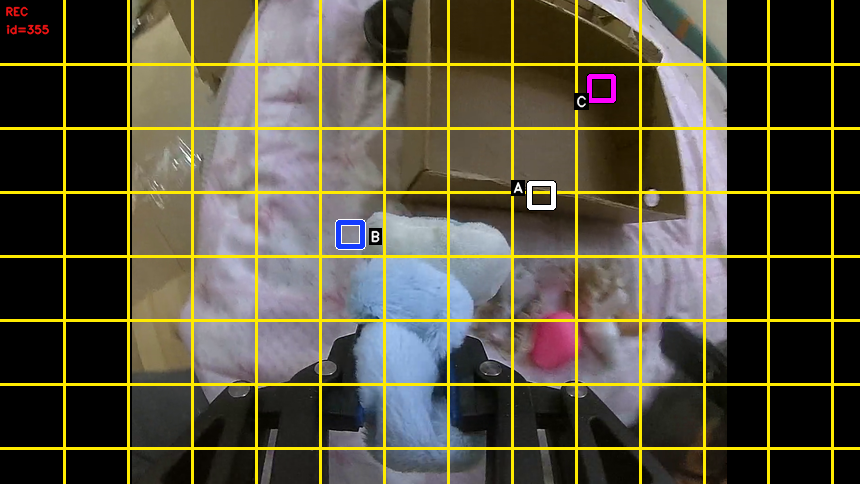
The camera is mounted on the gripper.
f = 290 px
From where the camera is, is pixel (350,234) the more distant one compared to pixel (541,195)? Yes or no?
Yes

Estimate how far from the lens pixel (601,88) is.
0.289 metres

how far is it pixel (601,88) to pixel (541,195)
0.258 metres

